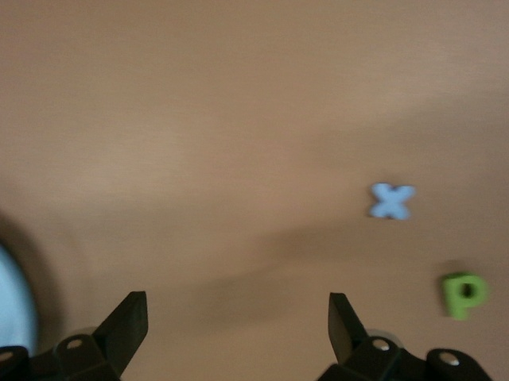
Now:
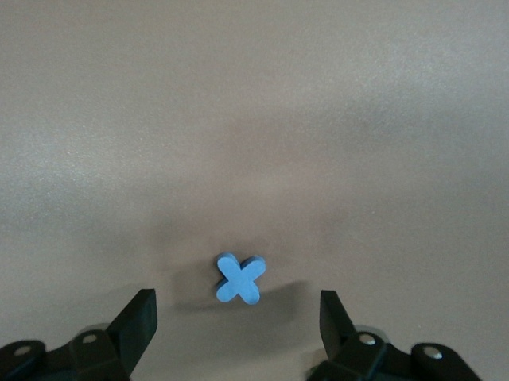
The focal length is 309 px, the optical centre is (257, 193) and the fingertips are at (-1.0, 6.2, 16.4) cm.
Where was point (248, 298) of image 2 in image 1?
[399, 214]
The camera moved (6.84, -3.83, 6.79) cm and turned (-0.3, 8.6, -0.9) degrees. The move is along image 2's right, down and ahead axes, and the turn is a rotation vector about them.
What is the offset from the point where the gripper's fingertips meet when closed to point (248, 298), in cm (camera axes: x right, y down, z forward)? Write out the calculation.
In image 1: (399, 214)
Lens distortion: small
Corrected for the turn = (399, 214) rotated by (0.3, -8.6, 0.9) degrees = (346, 213)
Shift in x = 346 - 248 = 98 px
Pixels from centre = 346 - 257 = 89 px
Depth = (focal length · move right - pixels from centre · move ahead) / shift = (309 · 6.84 - 89 · 6.79) / 98 = (2113.56 - 604.31) / 98 = 1509.25 / 98 = 15.4 cm
Right of the camera = (x - centre x) · depth / focal length = (248 - 257) · 15.4 / 309 = -0.4 cm
Down from the camera = (y - centre y) · depth / focal length = (298 - 193) · 15.4 / 309 = 5.2 cm
Offset = (right, down, depth) - fingertips = (-0.4, 5.2, 15.4) - (-1.0, 6.2, 16.4) = (0.6, -1.0, -1.0) cm
Between the fingers? maybe
